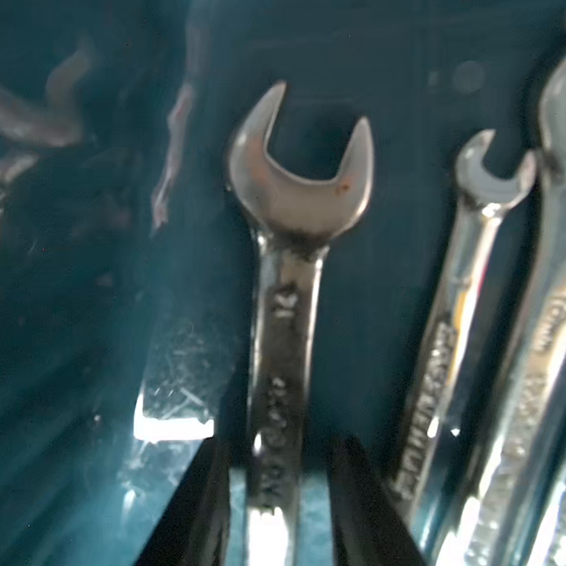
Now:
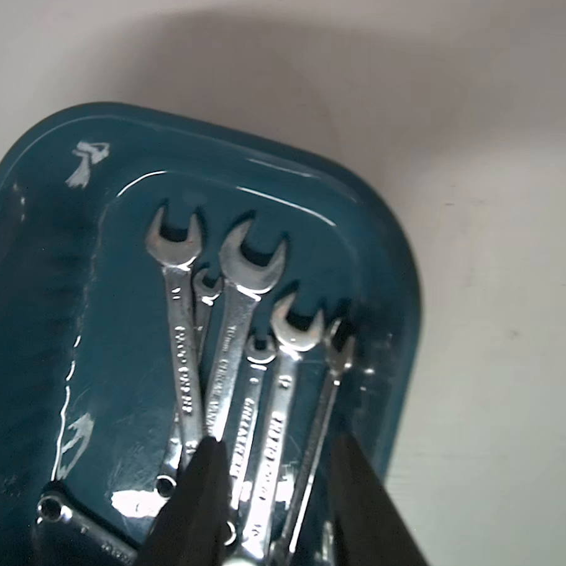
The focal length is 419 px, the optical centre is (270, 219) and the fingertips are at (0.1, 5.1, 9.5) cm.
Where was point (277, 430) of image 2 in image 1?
out of view
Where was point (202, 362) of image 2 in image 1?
[465, 371]
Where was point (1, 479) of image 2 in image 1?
out of view
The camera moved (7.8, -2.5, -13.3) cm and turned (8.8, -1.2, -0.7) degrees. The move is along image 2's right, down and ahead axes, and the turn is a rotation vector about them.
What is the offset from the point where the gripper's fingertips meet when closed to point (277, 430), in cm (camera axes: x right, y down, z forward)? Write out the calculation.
Same point in image 1: out of view, so can't triangulate
Estimated depth ≈ 20.9 cm
Right of the camera ≈ 0.4 cm
Down from the camera ≈ 9.8 cm
Offset = (right, down, depth) - fingertips = (0.4, 9.8, 20.9) - (0.1, 5.1, 9.5) = (0.3, 4.7, 11.4) cm
Between the fingers? no
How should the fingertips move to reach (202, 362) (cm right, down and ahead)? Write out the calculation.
Same point in image 1: (465, 371)
Lens distortion: small
Corrected for the turn = (465, 371) rotated by (-8.8, 1.2, 0.7) degrees = (488, 454)
Disparity in x = 488 - 202 = 286 px
Pixels from centre = 488 - 270 = 218 px
Depth = (focal length · move right - pixels from centre · move ahead) / disparity = (419 · 7.8 - 218 · (-13.3)) / 286 = (3268.2 - (-2899.4)) / 286 = 6167.6 / 286 = 21.6 cm
Right of the camera ≈ -3.5 cm
Down from the camera ≈ 6.9 cm
Offset = (right, down, depth) - fingertips = (-3.5, 6.9, 21.6) - (0.1, 5.1, 9.5) = (-3.6, 1.8, 12.1) cm
Between the fingers? no
